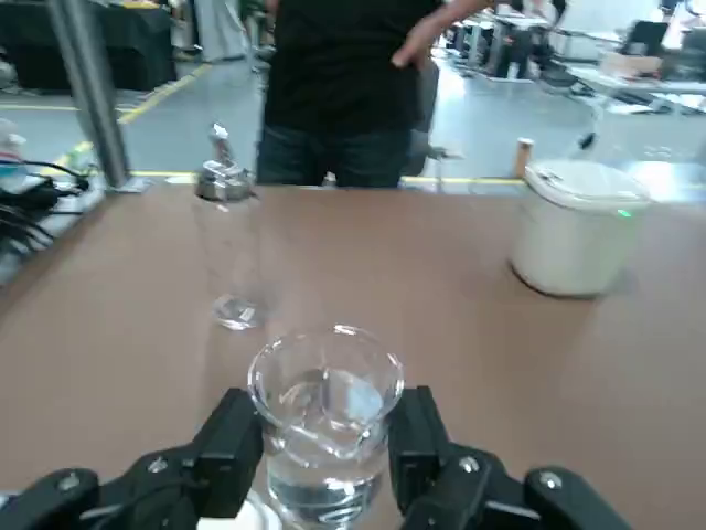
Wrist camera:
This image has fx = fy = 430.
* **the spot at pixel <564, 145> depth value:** 358.2 centimeters.
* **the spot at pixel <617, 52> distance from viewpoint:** 218.1 centimeters.
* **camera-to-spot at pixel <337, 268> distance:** 56.7 centimeters.
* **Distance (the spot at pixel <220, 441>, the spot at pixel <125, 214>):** 65.9 centimeters.
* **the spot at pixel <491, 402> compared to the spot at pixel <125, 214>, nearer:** The spot at pixel <491, 402>.
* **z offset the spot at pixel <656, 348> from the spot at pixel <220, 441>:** 35.2 centimeters.
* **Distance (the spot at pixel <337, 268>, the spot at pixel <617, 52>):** 239.6 centimeters.
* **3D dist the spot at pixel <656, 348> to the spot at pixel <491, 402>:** 22.1 centimeters.
